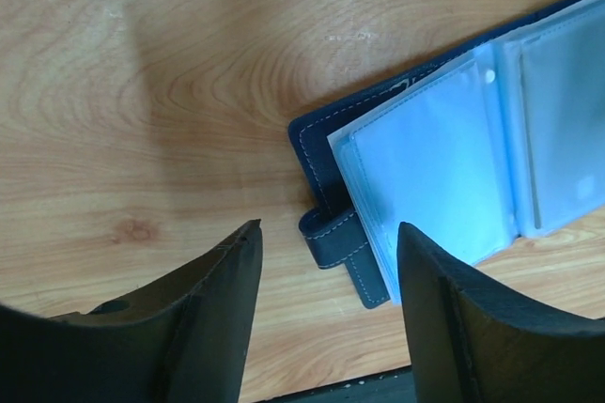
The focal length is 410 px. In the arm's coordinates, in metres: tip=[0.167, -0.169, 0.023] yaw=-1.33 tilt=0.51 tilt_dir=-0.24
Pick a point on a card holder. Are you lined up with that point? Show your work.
Card holder: at (478, 149)
Where the gripper would land: (326, 225)
Offset right in the image ≈ 0.062 m
Offset up in the image ≈ 0.024 m
Image right, in the arm's axes = (cos(yaw), sin(yaw)) = (cos(-1.33), sin(-1.33)) = (0.238, -0.971)
Image up, in the arm's axes = (-sin(yaw), cos(yaw)) = (0.971, 0.238)
Move = offset right * image right + offset up * image up = 0.062 * (0.238, -0.971) + 0.024 * (0.971, 0.238) = (0.038, -0.054) m
Target = tip + move = (0.167, -0.169) + (0.038, -0.054) = (0.205, -0.223) m
Distance to move = sqrt(0.038^2 + (-0.054)^2) = 0.066 m
Lined up (within 0.02 m)? 0.066 >= 0.02, so no
